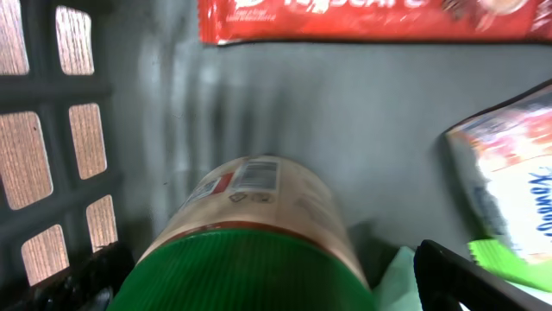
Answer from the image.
If this photo were turned upside down, would the black-and-white barcode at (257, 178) show up to the left or right of the packet at (501, 141)?
a. right b. left
=> a
Would a small pan to the right move the packet at (501, 141) closer to the edge of the picture?
a. no b. yes
=> a
